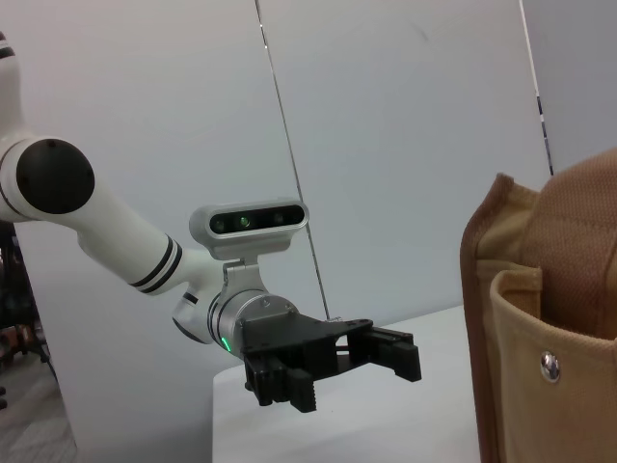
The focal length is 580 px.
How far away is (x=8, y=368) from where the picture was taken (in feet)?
11.316

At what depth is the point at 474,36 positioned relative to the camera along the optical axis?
88.7 centimetres

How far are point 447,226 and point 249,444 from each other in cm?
46.0

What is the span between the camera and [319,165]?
0.869m

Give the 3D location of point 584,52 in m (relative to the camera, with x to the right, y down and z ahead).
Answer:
(0.369, -0.247, 0.806)

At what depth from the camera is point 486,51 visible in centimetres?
89.2

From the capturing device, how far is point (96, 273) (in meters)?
0.813

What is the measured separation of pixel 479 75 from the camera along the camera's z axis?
895mm

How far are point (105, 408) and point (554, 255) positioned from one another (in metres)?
0.705

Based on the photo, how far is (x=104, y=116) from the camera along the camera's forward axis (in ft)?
2.672

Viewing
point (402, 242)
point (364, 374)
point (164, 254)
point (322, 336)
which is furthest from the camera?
point (402, 242)

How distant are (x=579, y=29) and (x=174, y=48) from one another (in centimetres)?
55.8

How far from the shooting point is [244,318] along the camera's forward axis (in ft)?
1.648

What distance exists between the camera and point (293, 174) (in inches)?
34.01

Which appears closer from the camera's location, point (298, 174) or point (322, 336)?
point (322, 336)

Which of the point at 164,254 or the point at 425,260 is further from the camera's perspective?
the point at 425,260

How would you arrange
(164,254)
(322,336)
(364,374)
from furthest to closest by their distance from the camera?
(364,374) > (164,254) > (322,336)

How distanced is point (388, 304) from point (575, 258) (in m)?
0.604

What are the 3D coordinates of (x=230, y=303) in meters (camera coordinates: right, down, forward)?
(-0.076, 0.064, 0.527)

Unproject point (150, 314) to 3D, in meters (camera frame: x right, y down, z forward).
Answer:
(-0.232, 0.116, 0.829)

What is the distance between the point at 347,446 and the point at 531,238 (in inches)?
13.24

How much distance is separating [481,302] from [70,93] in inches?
26.17
